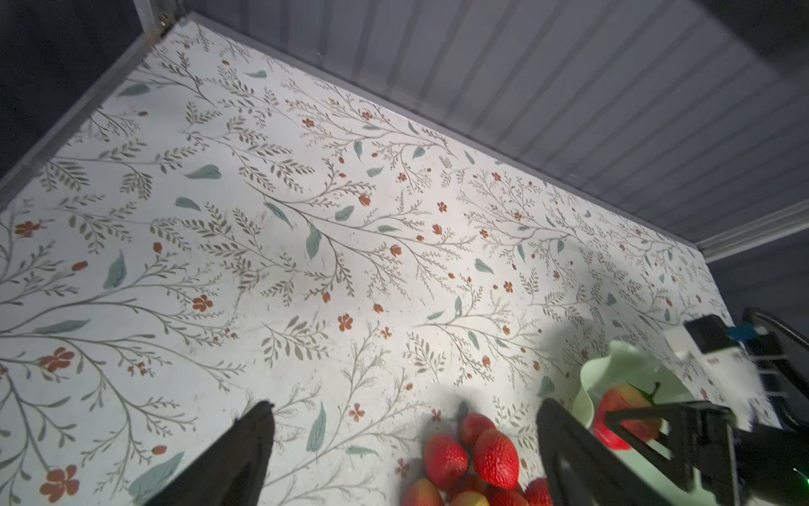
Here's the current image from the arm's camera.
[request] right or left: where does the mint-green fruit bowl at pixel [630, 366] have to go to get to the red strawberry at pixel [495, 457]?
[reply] Left.
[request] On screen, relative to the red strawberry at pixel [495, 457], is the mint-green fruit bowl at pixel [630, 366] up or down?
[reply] Up.
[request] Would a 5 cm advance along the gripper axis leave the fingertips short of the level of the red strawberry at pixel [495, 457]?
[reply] Yes.
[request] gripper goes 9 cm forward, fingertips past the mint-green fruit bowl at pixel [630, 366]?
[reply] No.
